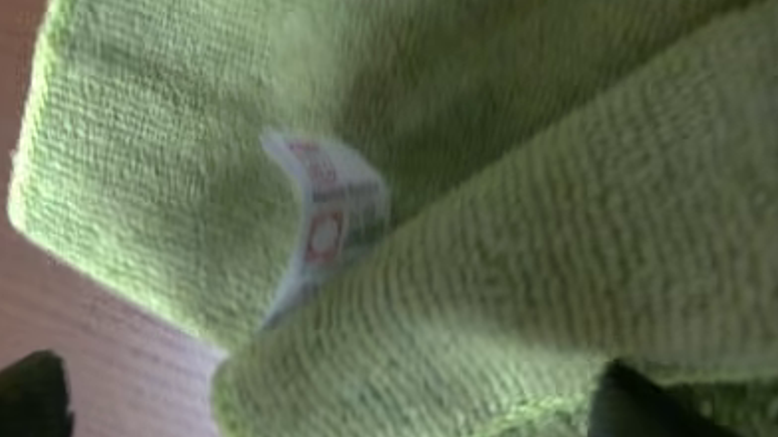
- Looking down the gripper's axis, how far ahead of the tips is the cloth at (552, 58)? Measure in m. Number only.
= 0.026
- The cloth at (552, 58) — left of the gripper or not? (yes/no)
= no
